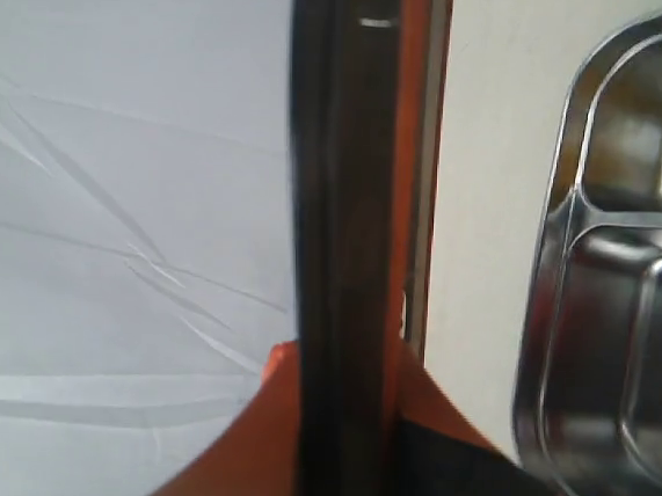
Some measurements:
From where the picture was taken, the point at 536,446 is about 259 millimeters away.
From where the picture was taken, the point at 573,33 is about 374 millimeters away.
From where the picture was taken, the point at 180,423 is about 594 millimeters away.
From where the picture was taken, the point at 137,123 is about 567 millimeters away.
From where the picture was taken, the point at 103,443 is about 568 millimeters away.
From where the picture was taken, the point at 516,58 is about 425 millimeters away.
